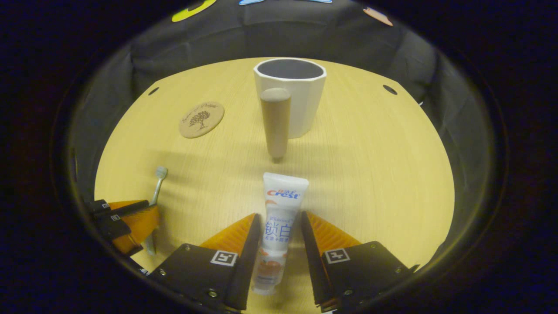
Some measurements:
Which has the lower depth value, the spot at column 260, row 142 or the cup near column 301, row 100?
The cup near column 301, row 100, it seems.
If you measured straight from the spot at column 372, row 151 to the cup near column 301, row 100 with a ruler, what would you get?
roughly 0.142 metres
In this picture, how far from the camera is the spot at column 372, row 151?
Roughly 0.181 metres from the viewpoint.
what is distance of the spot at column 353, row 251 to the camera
About 0.060 metres.
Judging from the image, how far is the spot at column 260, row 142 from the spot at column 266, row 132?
~0.068 metres
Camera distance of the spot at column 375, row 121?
Somewhere near 0.209 metres.
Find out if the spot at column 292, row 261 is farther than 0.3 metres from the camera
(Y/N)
N.
